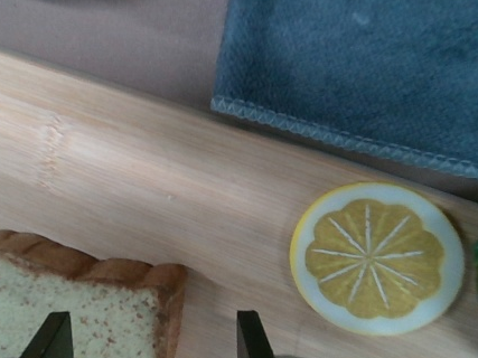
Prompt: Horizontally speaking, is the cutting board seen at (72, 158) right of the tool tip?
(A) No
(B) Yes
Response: A

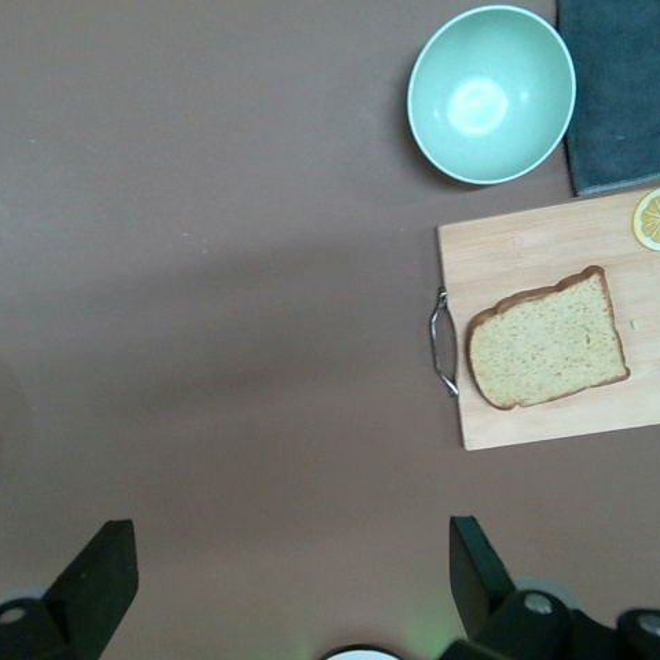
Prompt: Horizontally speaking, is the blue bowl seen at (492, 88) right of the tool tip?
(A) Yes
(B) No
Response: A

